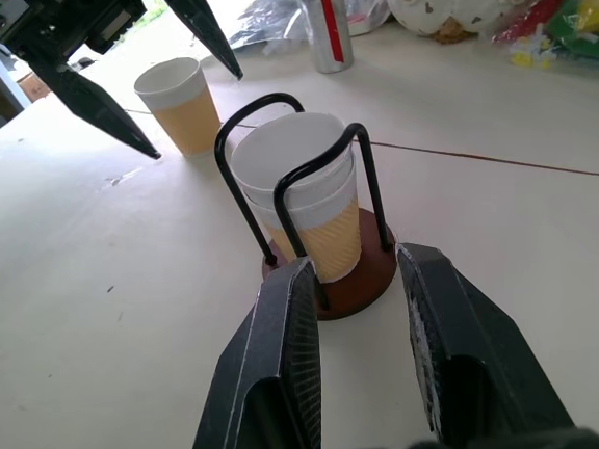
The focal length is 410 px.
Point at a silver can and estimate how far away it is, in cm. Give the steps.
Pixel: (324, 32)
Edges: (307, 35), (348, 28)
Span in pixels = √((348 − 307)² + (35 − 28)²) = 42 px
Real span ≈ 4.9 cm
Distance = focal length × real span ÷ span in pixels = 410 × 4.9 ÷ 42 = 47.8 cm
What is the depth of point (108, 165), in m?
0.45
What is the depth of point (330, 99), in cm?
46.3
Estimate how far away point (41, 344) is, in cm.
30.0
